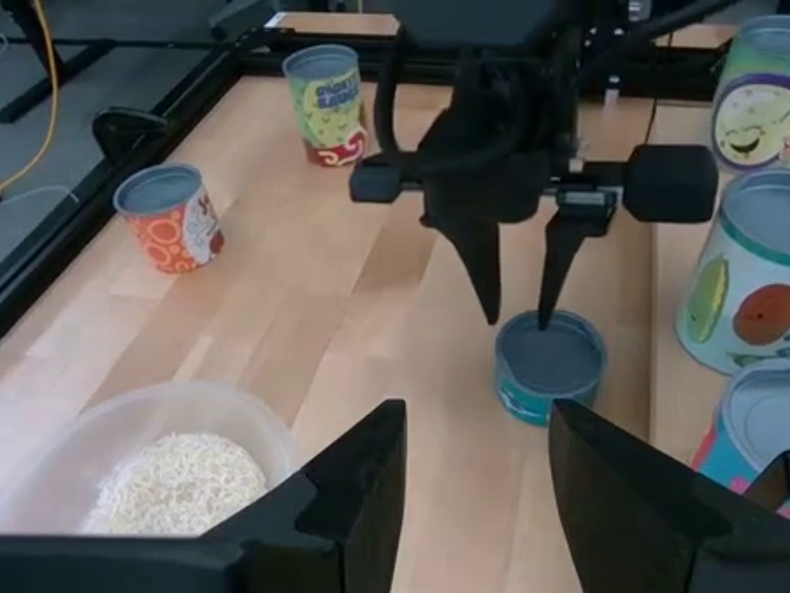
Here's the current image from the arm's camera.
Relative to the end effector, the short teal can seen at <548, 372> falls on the right.
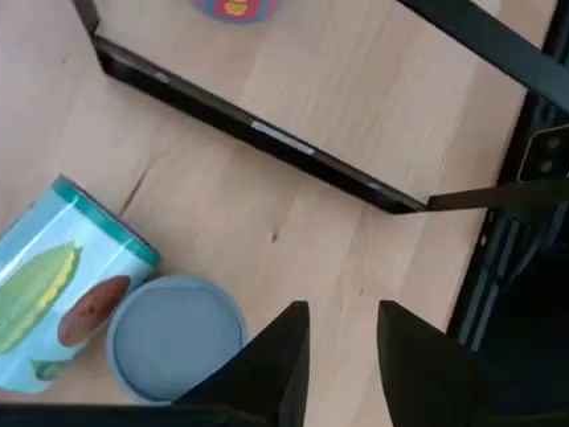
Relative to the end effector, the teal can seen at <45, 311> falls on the left.
